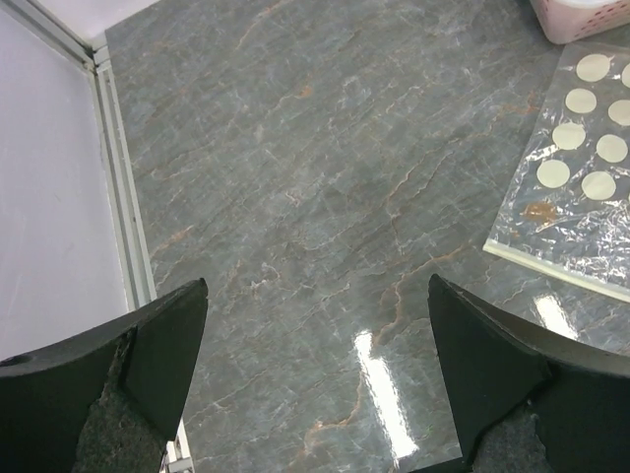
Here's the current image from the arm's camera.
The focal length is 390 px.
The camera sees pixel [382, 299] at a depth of 0.405m.
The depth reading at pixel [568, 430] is 0.066m.
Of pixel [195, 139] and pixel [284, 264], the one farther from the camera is pixel [195, 139].
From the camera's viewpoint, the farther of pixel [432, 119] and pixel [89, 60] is pixel [89, 60].
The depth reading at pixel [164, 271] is 0.478m.
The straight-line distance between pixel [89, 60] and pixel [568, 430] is 0.770m.
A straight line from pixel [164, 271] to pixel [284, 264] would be 0.158m long.
